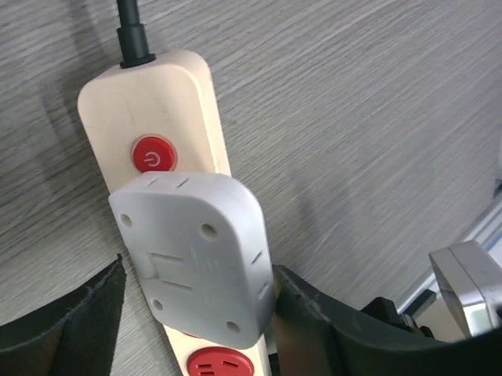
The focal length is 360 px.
- If you swept your eyes up from the bottom edge of the picture, which of the white plug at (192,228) or the red button at (153,152) would you come to first?
[A] the white plug [B] the red button
- [A] the white plug
- Starting at the middle of the photo, does the path to the red button at (153,152) head away from or towards the right border?
[A] towards [B] away from
- [B] away from
- If the red button at (153,152) were slid straight up to the top edge of the photo, would it still be in the left half?
[A] yes [B] no
- [A] yes
